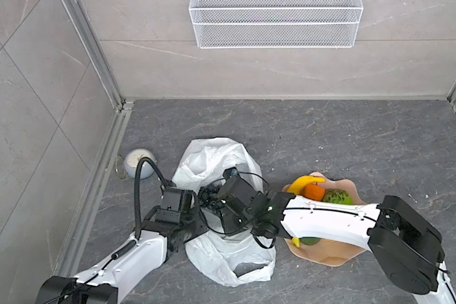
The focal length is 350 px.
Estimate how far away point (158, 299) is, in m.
0.821
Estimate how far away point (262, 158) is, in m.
1.075
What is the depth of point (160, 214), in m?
0.711
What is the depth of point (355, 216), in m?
0.553
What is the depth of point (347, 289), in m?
0.836
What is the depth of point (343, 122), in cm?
117.0
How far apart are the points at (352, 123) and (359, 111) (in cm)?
6.3
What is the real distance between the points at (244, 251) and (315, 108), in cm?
55.1
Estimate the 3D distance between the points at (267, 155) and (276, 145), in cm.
5.0
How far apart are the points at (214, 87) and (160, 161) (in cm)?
32.4
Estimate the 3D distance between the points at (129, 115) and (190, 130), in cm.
22.9
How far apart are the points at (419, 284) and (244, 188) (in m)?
0.344
